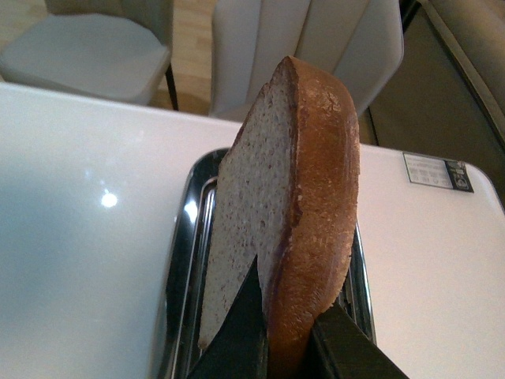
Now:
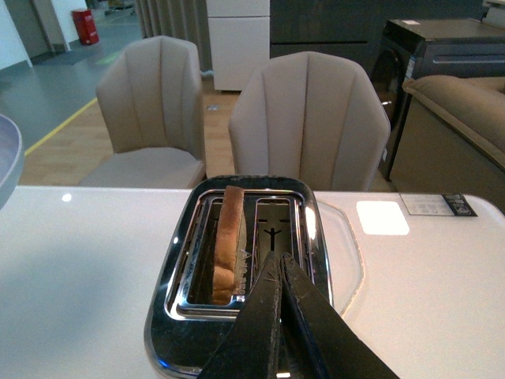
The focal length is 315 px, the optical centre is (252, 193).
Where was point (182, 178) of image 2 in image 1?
[143, 67]
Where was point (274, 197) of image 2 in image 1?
hidden
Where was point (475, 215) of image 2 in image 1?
[472, 190]
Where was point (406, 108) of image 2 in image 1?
[409, 18]
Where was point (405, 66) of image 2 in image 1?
out of view
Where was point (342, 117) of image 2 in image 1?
[350, 30]
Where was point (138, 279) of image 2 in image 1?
[99, 239]
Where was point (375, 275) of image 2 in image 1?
[369, 255]
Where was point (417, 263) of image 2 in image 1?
[410, 244]
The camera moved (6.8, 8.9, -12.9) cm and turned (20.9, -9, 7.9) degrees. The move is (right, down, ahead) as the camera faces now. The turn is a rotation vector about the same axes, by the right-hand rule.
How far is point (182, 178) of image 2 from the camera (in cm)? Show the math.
In image 1: (143, 67)
Lens distortion: small
Corrected for the turn = (143, 67) rotated by (-20.9, 9, -7.9) degrees = (194, 201)
Shift in y = 201 - 178 = 23 px
Pixels from centre = 201 - 193 = 8 px
Depth = (focal length · move down - pixels from centre · move ahead) / shift = (315 · 8.9 - 8 · (-12.9)) / 23 = (2803.5 - (-103.2)) / 23 = 2906.7 / 23 = 126.4 cm
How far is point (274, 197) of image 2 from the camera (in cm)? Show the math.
In image 1: hidden, so can't triangulate
Estimated depth ≈ 36.7 cm
